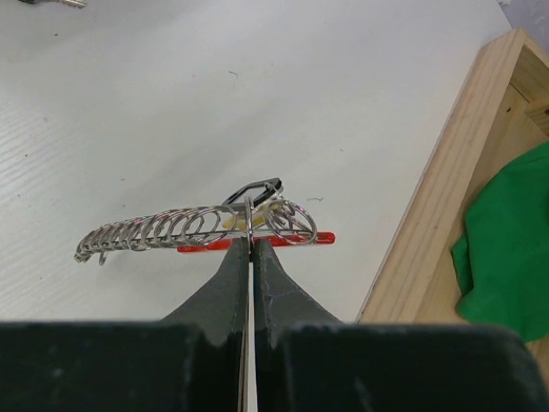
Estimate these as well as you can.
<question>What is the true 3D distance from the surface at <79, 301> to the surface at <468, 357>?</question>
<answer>Roughly 30.3 cm.</answer>
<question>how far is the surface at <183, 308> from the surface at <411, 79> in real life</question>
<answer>Roughly 43.4 cm.</answer>
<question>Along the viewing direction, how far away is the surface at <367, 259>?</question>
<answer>Roughly 39.8 cm.</answer>
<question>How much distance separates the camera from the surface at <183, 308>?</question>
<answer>Roughly 8.6 cm.</answer>
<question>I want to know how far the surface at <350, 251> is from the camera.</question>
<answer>Roughly 39.1 cm.</answer>
